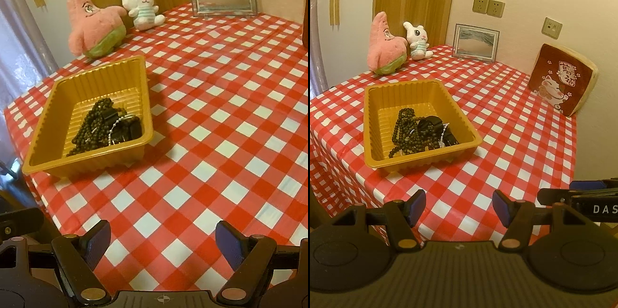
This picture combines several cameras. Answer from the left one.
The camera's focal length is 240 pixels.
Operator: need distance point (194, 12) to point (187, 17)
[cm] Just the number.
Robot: 4.2
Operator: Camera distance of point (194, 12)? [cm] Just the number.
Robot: 71.2
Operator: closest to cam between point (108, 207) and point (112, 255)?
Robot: point (112, 255)
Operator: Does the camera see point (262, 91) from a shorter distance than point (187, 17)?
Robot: Yes
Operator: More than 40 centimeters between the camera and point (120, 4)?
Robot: Yes
